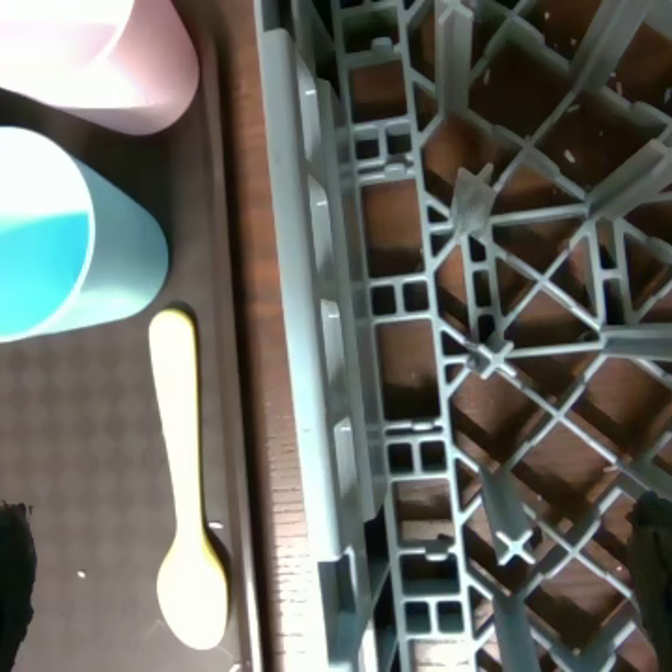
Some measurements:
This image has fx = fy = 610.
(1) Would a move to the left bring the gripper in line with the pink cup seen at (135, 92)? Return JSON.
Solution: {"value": true}
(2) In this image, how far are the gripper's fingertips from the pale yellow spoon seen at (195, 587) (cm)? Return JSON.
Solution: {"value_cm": 21.0}
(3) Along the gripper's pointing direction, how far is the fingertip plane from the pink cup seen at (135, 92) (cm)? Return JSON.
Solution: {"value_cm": 18.4}
